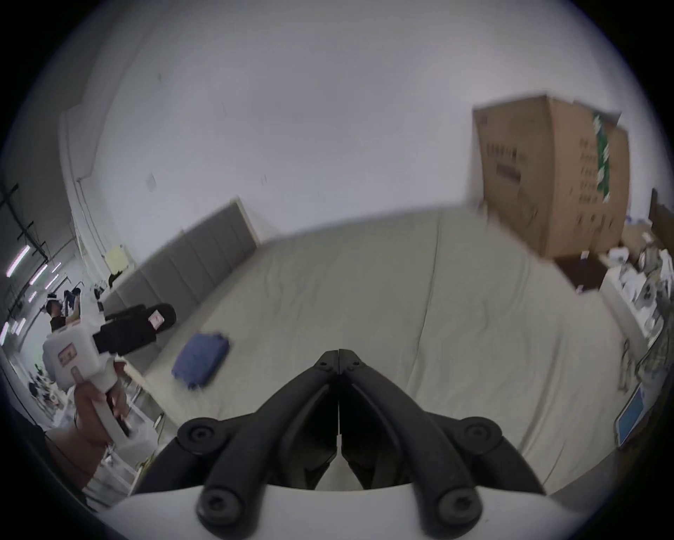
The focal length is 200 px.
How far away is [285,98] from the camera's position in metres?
0.807

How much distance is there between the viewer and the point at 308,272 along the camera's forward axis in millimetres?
792

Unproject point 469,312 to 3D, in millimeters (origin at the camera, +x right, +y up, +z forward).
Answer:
(315, -100, 401)

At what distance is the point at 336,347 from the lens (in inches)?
17.80

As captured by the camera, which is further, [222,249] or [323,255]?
[222,249]

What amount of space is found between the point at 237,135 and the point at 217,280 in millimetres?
916

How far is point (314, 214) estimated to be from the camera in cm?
120.7

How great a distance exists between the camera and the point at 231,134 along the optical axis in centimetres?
97.7

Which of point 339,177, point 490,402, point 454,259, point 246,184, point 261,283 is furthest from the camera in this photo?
point 246,184

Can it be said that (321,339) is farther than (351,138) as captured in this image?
No

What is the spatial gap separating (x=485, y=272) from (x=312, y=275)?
1.973 feet

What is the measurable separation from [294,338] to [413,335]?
308 mm

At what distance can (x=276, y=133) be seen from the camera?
945mm

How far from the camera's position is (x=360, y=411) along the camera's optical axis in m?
0.068

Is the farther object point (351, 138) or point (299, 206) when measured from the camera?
point (299, 206)

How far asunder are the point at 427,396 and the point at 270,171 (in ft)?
4.262

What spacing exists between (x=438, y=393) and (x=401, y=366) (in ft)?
0.315

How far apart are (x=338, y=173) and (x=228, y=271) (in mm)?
868

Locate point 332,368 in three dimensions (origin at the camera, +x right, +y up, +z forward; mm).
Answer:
(-2, -47, 88)

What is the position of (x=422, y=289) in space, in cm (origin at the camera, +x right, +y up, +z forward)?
(23.7, -5.2, 52.1)

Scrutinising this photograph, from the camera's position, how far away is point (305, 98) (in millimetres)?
795

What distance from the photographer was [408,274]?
0.592 m

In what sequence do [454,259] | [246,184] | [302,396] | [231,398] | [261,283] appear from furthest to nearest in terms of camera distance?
[246,184]
[261,283]
[454,259]
[231,398]
[302,396]
